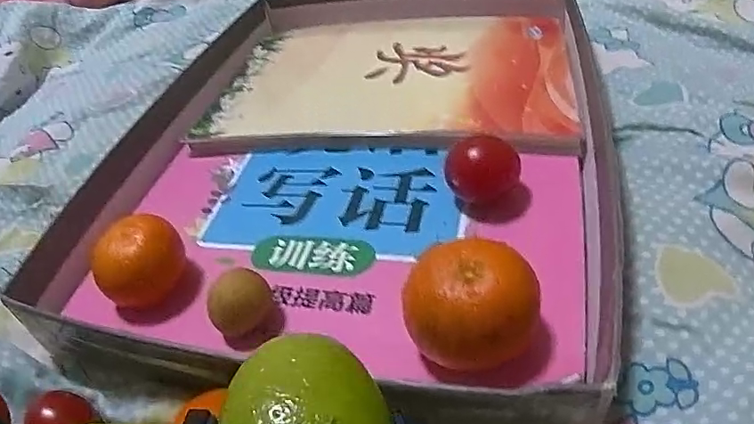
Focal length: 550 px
Question: If you slide a card upward over the picture from the bottom, which of the bigger orange located at 469,296 or the red tomato located at 483,167 disappears later?
Options: the red tomato | the bigger orange
Answer: the red tomato

Question: Which has less clearance from the photo's bottom edge, the bigger orange located at 469,296 or the red tomato located at 483,167?
Options: the bigger orange | the red tomato
Answer: the bigger orange

